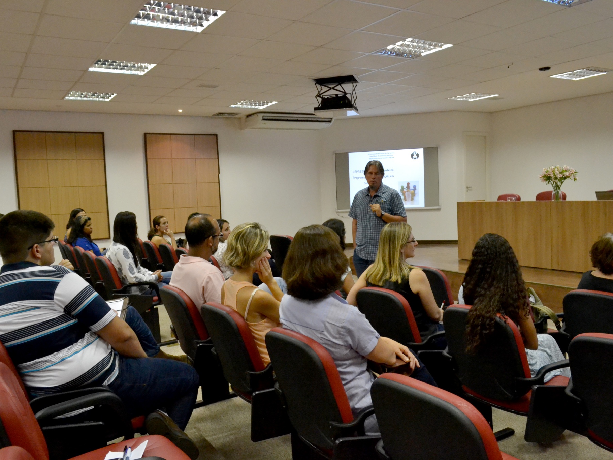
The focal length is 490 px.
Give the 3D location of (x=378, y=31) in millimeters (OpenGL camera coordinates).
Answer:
(712, 1973, -4869)

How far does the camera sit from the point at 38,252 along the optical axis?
1.99 metres

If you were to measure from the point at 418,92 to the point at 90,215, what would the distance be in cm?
631

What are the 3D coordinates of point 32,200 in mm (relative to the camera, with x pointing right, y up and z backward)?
(-4831, 518, -8700)

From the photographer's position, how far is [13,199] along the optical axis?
8531 millimetres

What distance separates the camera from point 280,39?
500 centimetres

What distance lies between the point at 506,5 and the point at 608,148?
6.25 meters

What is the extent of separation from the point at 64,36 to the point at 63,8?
747 mm

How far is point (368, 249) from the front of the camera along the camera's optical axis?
460 cm

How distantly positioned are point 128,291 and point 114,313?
8.68 ft

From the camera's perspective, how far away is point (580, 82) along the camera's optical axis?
7.96 meters

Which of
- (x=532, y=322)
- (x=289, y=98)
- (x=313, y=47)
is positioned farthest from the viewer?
(x=289, y=98)

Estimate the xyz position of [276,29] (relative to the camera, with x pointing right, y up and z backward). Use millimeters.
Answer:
(-289, 1908, -4663)

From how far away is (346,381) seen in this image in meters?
1.75

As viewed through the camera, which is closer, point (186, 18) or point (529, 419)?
point (529, 419)

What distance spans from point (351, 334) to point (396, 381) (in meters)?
0.48

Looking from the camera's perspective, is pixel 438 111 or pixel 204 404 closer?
pixel 204 404

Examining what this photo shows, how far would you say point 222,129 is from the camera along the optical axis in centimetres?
1040

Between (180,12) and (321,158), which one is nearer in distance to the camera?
(180,12)

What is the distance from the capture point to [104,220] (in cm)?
929

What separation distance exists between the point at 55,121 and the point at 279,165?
4.50 metres

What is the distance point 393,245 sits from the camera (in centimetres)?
286

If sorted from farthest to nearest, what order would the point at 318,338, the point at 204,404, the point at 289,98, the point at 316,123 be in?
the point at 316,123 → the point at 289,98 → the point at 204,404 → the point at 318,338
